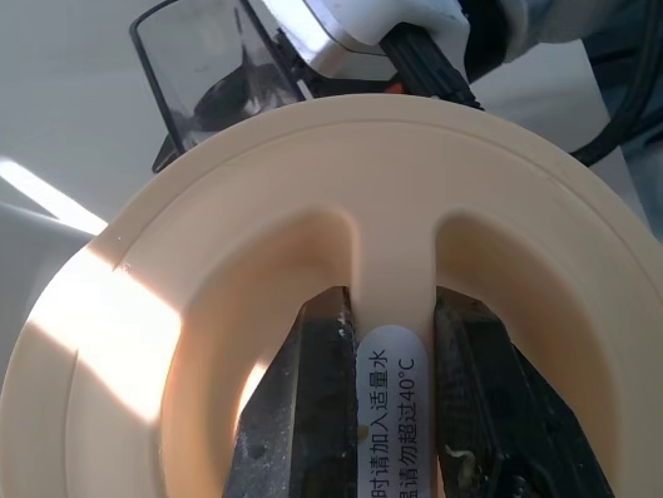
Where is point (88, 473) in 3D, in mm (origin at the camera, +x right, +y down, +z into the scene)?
(-42, 39, 85)

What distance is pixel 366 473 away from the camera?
80mm

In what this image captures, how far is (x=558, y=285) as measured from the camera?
97 mm

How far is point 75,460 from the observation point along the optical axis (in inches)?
3.35

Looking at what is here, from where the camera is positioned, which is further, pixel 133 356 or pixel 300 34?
pixel 300 34

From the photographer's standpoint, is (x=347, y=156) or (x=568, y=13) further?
(x=568, y=13)

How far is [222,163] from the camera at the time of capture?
0.334 feet

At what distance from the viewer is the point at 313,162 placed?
102 millimetres

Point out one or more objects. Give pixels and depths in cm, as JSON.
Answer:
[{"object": "flat round cream lid", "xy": [394, 264], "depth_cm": 9.4}]

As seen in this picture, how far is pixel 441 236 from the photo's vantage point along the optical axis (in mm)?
100

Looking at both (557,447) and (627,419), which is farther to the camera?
(627,419)

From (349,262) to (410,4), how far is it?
0.06m

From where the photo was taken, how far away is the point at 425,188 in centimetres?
9.8

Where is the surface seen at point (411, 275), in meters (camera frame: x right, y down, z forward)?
(0.015, 0.005, 0.093)

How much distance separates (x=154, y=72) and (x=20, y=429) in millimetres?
109

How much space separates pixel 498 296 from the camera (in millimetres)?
106

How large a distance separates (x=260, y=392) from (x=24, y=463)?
0.05 meters

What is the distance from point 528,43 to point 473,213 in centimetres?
11.4
